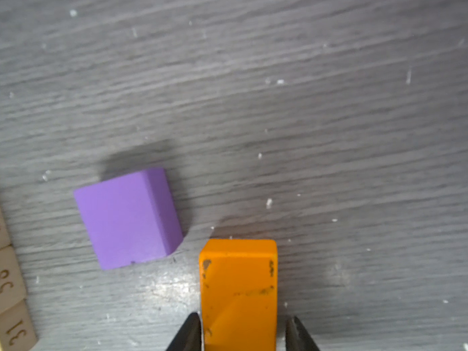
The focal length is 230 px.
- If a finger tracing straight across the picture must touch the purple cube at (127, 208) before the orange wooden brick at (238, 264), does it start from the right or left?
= left
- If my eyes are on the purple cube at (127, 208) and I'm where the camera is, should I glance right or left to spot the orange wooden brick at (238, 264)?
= right
